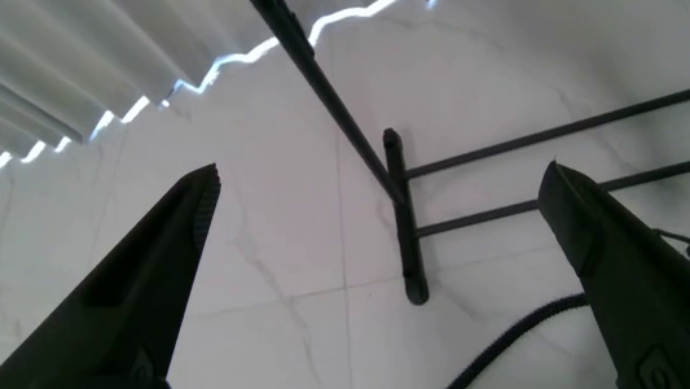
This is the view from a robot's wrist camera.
> dist the spot at pixel x=197, y=91 to the spot at pixel x=288, y=186, in millimeters? No need to be exact.
577 mm
> Please determine how far apart the spot at pixel x=172, y=117 and the spot at pixel x=183, y=66 are. (Unit: millimeters) No need to be exact.
168 mm
> How much distance separates the camera from the spot at pixel x=688, y=117, in millimeters? No need to be exact.
764 mm
> Do you think the spot at pixel x=288, y=186 or the spot at pixel x=172, y=117 is closer to the camera?
The spot at pixel x=288, y=186
> Measure the spot at pixel x=308, y=106 to the spot at pixel x=229, y=206, straight line. (Unit: millimeters) No need to be exact.
344 mm
> From the camera's point of view, is the spot at pixel x=229, y=206 more than 800 mm away?
Yep
> distance from camera to the spot at pixel x=308, y=106, in millimeters? No need to be exact.
1164 mm
> Depth of the spot at pixel x=183, y=66 from the viewer, in millimeters? No need to be exact.
1336 mm
